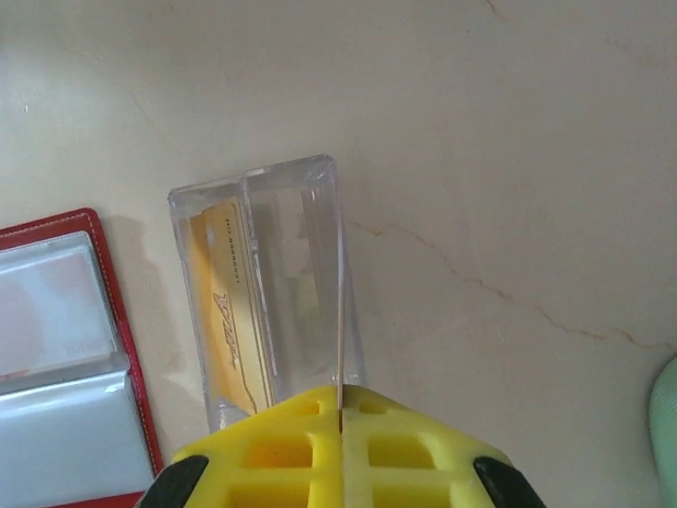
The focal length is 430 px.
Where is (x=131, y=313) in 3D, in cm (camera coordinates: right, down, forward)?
(-10.4, 3.0, 21.5)

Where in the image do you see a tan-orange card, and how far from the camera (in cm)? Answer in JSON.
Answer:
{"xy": [233, 320], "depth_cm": 17.0}

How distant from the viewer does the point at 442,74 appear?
0.190m

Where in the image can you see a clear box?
(266, 288)

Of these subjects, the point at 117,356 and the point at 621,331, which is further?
the point at 117,356

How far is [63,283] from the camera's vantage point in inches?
8.23

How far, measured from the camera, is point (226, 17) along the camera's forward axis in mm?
198

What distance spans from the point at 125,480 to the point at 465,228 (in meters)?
0.207

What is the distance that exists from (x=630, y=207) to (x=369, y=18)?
0.463ft

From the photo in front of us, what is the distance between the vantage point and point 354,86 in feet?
0.637

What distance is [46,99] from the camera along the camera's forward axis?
0.211 meters

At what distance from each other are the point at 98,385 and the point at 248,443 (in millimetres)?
180

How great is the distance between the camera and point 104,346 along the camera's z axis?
0.688 feet

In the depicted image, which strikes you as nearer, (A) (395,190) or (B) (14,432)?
(A) (395,190)

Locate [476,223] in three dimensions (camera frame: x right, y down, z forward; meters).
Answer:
(0.062, -0.014, 0.193)

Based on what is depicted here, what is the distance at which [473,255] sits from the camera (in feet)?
0.638

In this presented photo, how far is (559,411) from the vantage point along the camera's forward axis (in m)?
0.196

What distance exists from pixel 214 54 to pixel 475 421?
210mm
